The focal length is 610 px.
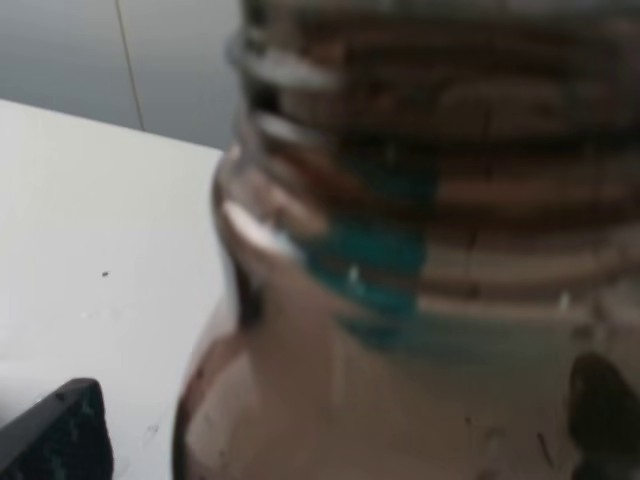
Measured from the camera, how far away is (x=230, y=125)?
64.5 cm

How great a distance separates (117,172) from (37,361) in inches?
7.32

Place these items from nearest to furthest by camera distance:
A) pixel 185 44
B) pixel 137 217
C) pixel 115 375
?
pixel 115 375, pixel 137 217, pixel 185 44

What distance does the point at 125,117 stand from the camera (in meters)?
0.694

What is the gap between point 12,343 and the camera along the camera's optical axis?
0.311m

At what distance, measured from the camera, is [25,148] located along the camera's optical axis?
476 mm

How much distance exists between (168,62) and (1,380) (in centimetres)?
42.0

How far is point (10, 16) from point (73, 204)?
37.4 cm

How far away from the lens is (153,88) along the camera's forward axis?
65.5 centimetres

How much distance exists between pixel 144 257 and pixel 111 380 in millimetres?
95

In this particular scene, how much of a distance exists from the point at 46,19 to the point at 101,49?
67 millimetres

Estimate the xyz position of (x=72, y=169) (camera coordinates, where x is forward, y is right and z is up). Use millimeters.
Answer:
(452, -184, 53)

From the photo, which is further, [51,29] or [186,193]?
[51,29]

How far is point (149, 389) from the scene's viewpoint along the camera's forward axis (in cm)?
28.6

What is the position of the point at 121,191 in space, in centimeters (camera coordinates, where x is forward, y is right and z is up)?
(42.9, -14.1, 3.5)

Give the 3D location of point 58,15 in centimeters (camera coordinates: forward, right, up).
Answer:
(64.3, -27.6, 23.6)

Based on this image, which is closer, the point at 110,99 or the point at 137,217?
the point at 137,217

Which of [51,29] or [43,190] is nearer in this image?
[43,190]

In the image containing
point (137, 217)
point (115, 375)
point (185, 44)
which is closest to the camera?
point (115, 375)

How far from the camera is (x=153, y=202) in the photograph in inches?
16.49

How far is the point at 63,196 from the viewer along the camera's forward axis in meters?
0.423

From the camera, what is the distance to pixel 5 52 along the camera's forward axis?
2.297ft

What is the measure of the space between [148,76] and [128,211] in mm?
289
